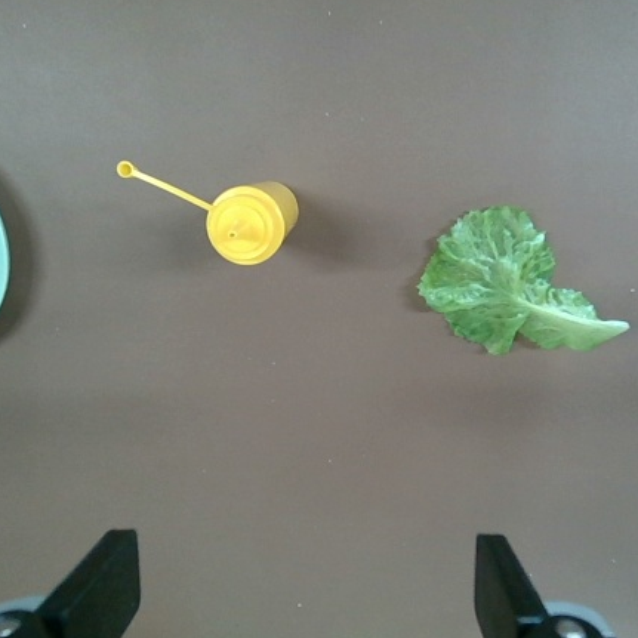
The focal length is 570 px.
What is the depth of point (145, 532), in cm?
57.0
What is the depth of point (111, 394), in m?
0.528
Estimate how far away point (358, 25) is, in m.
0.443
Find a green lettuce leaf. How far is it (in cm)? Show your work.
Position in the image: (489, 270)
Edge pixels: (450, 229), (557, 346)
Size in pixels = sqrt((557 - 450)^2 + (346 - 229)^2) = 159 px
True size: about 13.9 cm
Depth = focal length * true size / size in pixels = 570 * 13.9 / 159 = 49.8 cm
